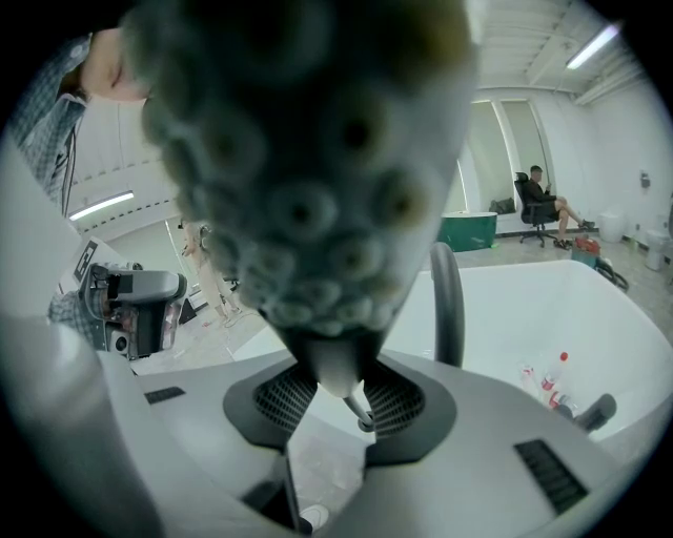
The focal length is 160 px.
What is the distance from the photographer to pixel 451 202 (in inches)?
105.20

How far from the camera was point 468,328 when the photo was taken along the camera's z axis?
70.8 centimetres

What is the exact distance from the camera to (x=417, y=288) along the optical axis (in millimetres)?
824

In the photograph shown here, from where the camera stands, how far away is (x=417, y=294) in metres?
0.830

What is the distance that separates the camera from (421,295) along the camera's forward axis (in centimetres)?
82.0

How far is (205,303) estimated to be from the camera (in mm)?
3545

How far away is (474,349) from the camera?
2.288 ft
